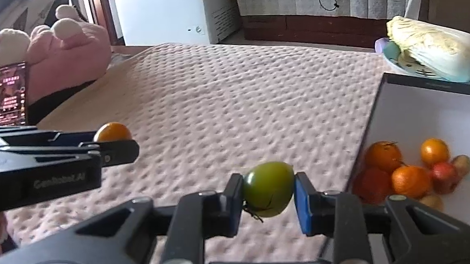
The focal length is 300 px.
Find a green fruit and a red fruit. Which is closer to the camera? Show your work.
Green fruit: pixel (269, 182), depth ~ 12.5 cm
Red fruit: pixel (445, 178), depth ~ 24.0 cm
Comparison: 12.5 < 24.0
Answer: green fruit
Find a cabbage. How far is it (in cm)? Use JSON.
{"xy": [452, 53], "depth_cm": 39.9}
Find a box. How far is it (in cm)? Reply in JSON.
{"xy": [414, 110], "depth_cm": 37.8}
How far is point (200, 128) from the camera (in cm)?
40.5
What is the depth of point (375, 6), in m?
1.639
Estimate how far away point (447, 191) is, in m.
0.243
